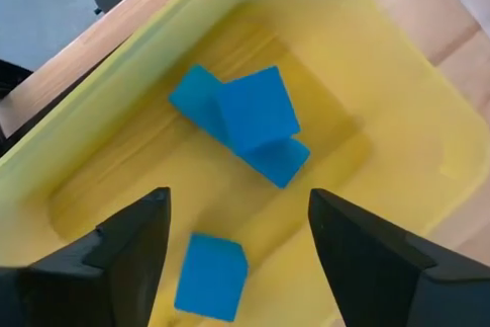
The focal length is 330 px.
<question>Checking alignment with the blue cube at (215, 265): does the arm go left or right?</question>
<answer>left</answer>
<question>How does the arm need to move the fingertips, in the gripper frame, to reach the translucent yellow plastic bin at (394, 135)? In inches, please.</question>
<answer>right 3.3, then up 0.1, then forward 2.6</answer>
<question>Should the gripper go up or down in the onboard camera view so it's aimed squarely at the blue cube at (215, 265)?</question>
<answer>down</answer>
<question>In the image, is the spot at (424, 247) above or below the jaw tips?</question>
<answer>below</answer>
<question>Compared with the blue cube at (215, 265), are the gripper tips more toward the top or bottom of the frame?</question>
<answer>top</answer>
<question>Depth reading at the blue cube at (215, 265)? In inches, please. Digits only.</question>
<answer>6.0</answer>
